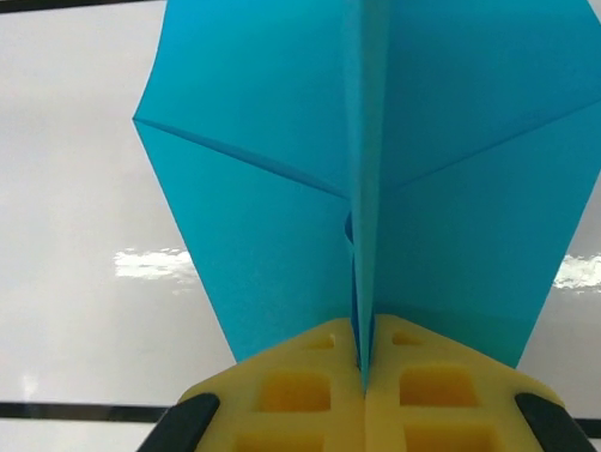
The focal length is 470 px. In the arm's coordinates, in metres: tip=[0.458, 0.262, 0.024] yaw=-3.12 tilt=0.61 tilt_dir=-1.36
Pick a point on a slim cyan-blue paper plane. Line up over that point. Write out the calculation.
Slim cyan-blue paper plane: pixel (387, 56)
Spot straight below the gripper: (370, 333)
Gap right in the image ≈ 0.006 m
Gap up in the image ≈ 0.058 m
Image right, in the arm's axes = (cos(yaw), sin(yaw)) = (cos(-3.12), sin(-3.12)) = (-1.000, -0.022)
Image up, in the arm's axes = (-sin(yaw), cos(yaw)) = (0.022, -1.000)
Move = gap right * image right + gap up * image up = 0.006 * (-1.000, -0.022) + 0.058 * (0.022, -1.000) = (-0.005, -0.058) m
Goal = tip + move = (0.458, 0.262) + (-0.005, -0.058) = (0.453, 0.204) m
Distance to move = sqrt((-0.005)^2 + (-0.058)^2) = 0.058 m
Already lined up (within 0.02 m)? 0.058 >= 0.02, so no
